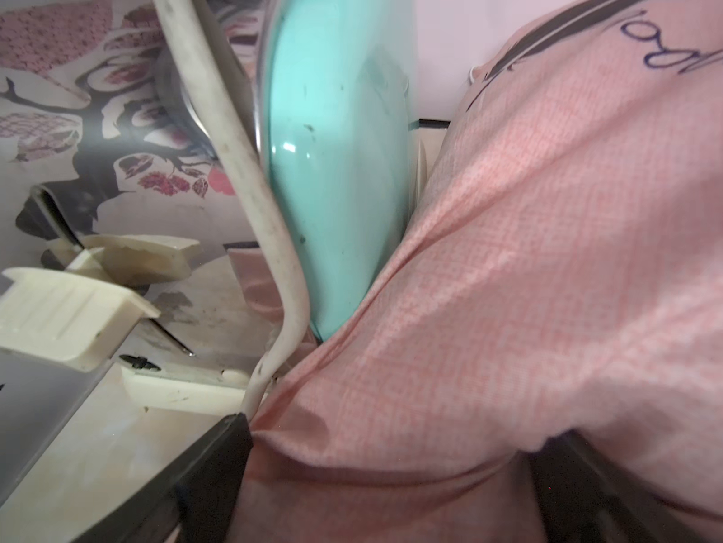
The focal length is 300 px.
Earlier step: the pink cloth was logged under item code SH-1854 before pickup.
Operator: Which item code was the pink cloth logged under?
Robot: SH-1854
Operator: How far does the camera sit from pixel (x=208, y=285), in m? Answer in JSON.
Robot: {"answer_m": 0.105}
Operator: Pick the nearer of pixel (x=649, y=364) and pixel (x=352, y=258). Answer in JSON.
Robot: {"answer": "pixel (x=649, y=364)"}
Operator: What depth would a depth sensor at the camera report for the mint toaster at pixel (x=338, y=164), in m? Answer in JSON.
Robot: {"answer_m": 0.073}
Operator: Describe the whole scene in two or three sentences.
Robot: Pink fabric fills much of the view, with dark gripper fingers at the bottom edge. Next to it are a shiny mint-green object and a thick off-white cord. On the left are cream plastic pieces and a surface decorated with a tree pattern.
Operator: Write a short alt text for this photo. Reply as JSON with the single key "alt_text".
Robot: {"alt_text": "Close-up of pink fabric at a gripper, beside a glossy object, a pale cord and cream plastic pieces"}
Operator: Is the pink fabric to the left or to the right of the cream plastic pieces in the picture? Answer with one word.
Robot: Right
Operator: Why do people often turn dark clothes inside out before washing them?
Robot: To help reduce fading
Operator: Compute the depth of pixel (x=178, y=302) in camera coordinates. Report lengths in m. Answer in JSON.
Robot: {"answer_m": 0.114}
